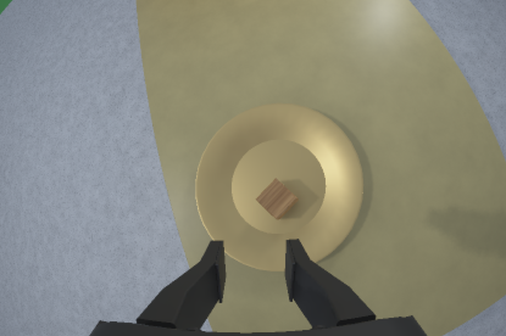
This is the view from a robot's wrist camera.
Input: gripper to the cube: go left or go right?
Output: Right
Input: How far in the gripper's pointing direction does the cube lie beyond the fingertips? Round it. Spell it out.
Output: Twenty-one centimetres
